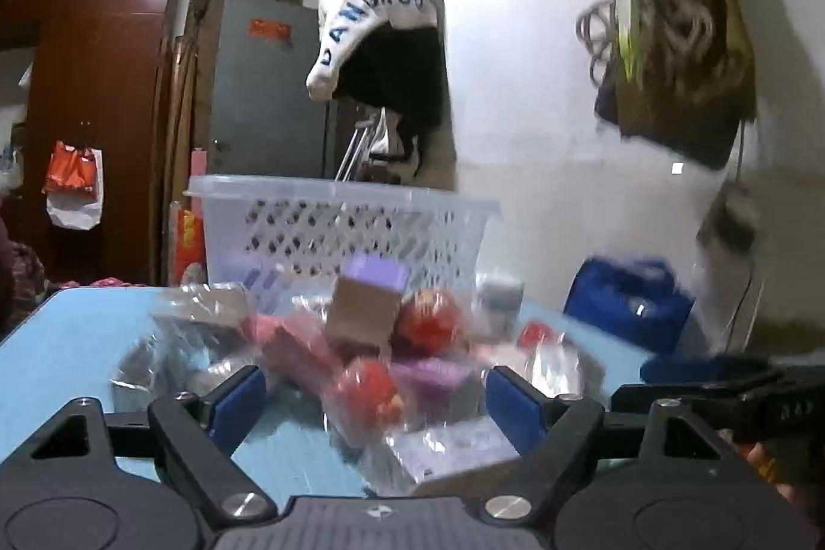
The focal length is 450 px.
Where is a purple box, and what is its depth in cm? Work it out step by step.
Location: (370, 269)
Opposite edges: (347, 263), (407, 279)
Size in the image = √((407 − 347)² + (279 − 263)²) = 62 px
Actual size ≈ 3.7 cm
Depth = focal length × actual size / size in the image = 450 × 3.7 / 62 = 26.9 cm
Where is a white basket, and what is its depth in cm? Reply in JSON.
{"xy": [280, 237], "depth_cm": 34.5}
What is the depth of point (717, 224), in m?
0.58
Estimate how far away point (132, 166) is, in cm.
209.3
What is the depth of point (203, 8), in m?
2.43
